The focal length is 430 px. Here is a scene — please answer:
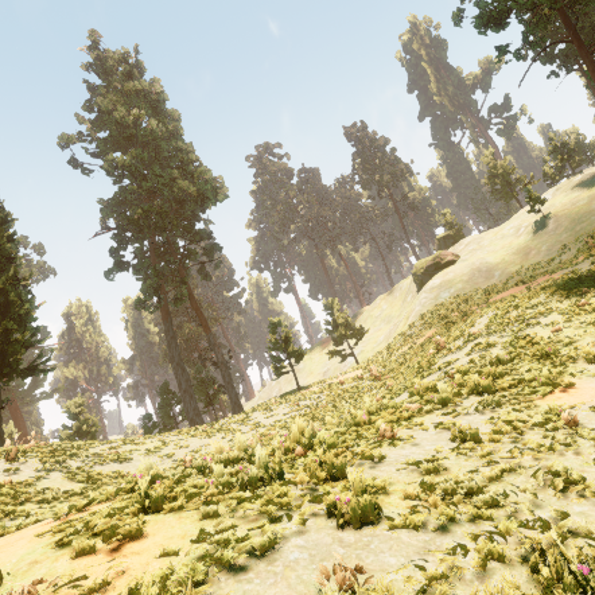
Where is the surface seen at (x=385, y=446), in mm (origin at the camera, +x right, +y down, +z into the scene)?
(1660, 2664, 8138)

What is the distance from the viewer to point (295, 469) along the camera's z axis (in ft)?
24.0

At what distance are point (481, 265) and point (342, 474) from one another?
37.4m

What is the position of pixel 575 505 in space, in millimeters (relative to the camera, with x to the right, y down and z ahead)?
(3407, 2500, 5296)

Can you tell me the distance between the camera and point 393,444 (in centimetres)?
805

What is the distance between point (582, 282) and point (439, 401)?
41.9 feet

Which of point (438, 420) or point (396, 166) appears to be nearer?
point (438, 420)

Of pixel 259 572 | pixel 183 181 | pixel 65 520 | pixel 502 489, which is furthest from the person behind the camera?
pixel 183 181

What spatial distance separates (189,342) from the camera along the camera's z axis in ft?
187

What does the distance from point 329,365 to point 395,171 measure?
113 ft

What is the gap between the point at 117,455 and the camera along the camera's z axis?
20049mm

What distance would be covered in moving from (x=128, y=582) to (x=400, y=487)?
336 cm

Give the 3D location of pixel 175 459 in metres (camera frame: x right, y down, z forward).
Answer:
(-5.01, 6.69, 19.70)

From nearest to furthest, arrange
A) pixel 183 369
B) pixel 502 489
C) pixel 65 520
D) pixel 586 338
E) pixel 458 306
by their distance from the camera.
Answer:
pixel 502 489
pixel 65 520
pixel 586 338
pixel 458 306
pixel 183 369

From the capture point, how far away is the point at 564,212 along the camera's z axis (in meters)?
37.6

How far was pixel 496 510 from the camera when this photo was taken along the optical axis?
5.36m

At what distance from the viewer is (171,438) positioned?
23755 millimetres

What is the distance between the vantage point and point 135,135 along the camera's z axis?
40620 millimetres

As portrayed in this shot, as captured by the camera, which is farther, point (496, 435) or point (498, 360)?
point (498, 360)

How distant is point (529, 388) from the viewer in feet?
33.2

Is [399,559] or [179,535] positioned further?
[179,535]

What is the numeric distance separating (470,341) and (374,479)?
11690mm

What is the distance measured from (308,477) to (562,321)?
11.7 m
